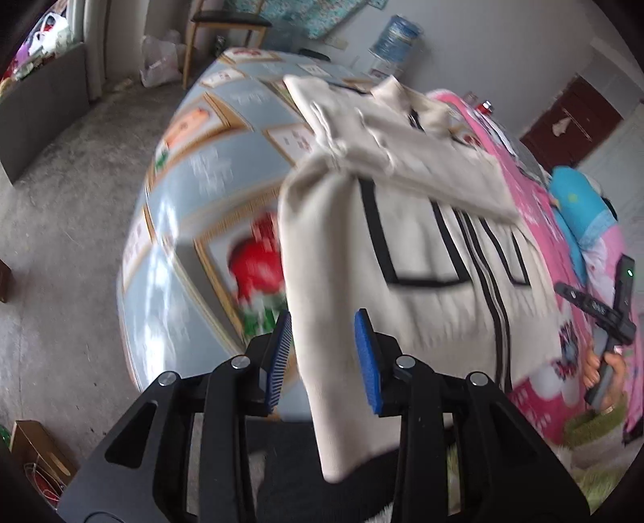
camera to the patterned worktop at [209, 188] distance pls
I need it in cm. Round it. Leave out the unit.
Answer:
18
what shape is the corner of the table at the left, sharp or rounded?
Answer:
it's rounded, with the cover curving smoothly over it.
What distance is pixel [234, 159] from the camera at, in cm? Round it. Leave out the unit.
Answer:
21
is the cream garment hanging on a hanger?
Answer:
no, it's laid on the table
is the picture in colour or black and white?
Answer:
colour
